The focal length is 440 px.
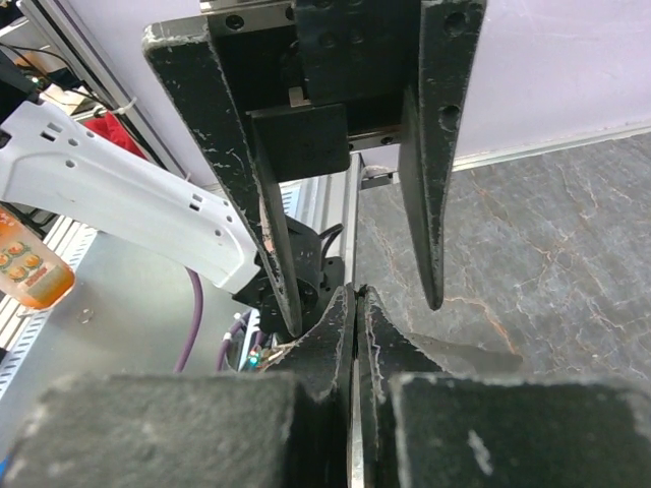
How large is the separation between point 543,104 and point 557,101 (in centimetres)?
1.9

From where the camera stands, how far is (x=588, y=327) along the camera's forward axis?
388 millimetres

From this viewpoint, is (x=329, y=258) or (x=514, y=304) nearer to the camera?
(x=514, y=304)

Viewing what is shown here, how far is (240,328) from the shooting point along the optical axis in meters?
0.533

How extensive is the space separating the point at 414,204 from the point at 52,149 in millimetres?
254

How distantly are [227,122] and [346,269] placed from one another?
39.8cm

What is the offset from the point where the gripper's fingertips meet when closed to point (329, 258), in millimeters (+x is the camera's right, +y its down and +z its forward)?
(-5, 1, 399)

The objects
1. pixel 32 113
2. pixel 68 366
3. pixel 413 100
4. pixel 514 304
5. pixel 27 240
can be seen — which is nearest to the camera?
pixel 413 100

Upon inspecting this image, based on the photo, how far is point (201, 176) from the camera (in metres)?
0.737

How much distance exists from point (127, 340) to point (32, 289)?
0.176 m

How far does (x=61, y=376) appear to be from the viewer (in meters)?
0.579

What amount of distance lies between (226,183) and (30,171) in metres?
0.213

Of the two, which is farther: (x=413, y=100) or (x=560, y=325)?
(x=560, y=325)

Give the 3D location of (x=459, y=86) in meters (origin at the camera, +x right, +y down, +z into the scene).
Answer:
(0.047, -0.055, 0.150)

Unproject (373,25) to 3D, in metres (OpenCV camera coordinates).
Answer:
(0.017, -0.074, 0.148)

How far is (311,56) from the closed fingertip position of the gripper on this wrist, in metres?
0.085

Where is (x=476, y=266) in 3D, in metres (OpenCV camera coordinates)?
(0.168, 0.025, 0.476)

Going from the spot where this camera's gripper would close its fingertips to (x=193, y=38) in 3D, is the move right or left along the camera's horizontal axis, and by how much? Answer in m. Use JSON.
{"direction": "left", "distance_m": 0.049}

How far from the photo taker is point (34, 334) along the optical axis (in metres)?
0.652

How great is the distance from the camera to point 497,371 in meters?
0.393

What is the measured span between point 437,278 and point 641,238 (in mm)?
374

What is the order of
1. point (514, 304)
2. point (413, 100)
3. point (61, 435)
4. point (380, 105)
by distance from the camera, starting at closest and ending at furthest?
point (61, 435) → point (413, 100) → point (380, 105) → point (514, 304)

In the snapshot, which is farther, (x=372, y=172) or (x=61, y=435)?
(x=372, y=172)

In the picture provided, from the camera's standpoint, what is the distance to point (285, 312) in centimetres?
18.6

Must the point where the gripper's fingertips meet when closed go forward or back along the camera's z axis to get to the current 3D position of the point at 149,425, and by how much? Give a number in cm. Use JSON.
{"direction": "back", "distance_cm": 11.7}

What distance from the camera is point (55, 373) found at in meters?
0.587

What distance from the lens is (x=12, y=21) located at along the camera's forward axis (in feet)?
1.813
